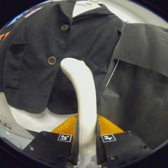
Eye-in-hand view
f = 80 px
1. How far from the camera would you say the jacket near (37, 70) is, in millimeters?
The jacket near (37, 70) appears at a camera distance of 177 millimeters.
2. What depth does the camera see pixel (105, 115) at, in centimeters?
The z-distance from the camera to pixel (105, 115) is 83.2 centimeters.
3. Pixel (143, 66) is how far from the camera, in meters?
The range from the camera to pixel (143, 66) is 0.446 meters.
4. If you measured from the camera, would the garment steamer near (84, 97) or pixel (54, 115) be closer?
In the depth comparison of the garment steamer near (84, 97) and pixel (54, 115), the closer one is the garment steamer near (84, 97).
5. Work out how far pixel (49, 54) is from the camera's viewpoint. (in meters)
Pixel (49, 54) sits 0.175 meters from the camera.
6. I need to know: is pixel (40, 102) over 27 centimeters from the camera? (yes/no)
no
